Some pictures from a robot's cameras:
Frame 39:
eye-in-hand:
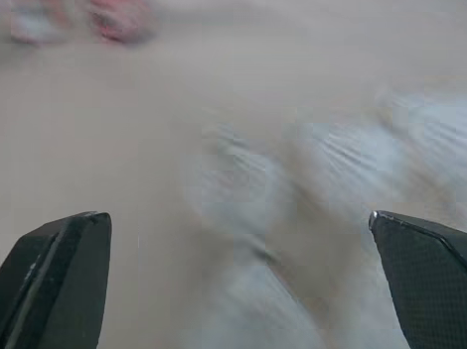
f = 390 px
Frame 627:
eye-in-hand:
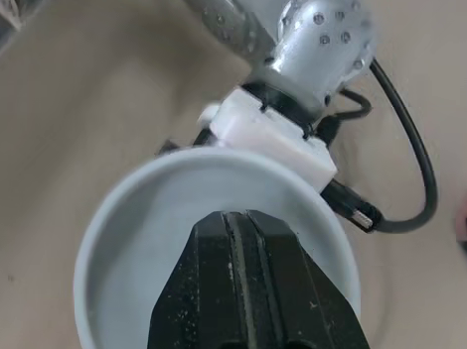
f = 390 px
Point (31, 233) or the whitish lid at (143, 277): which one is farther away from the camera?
point (31, 233)
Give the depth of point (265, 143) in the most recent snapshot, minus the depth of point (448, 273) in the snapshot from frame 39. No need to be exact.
83 mm
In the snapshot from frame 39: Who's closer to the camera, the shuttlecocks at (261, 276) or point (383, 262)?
point (383, 262)
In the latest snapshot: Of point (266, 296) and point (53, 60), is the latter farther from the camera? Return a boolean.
true
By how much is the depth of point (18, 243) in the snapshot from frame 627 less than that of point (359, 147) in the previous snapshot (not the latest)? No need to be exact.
84 mm
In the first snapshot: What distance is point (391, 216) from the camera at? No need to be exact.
99 mm
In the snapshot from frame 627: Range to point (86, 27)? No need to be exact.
242 mm
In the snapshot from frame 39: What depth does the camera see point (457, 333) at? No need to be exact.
71 mm
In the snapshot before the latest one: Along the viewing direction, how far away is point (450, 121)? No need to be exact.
293 mm
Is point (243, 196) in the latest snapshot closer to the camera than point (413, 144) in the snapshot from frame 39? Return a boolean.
true
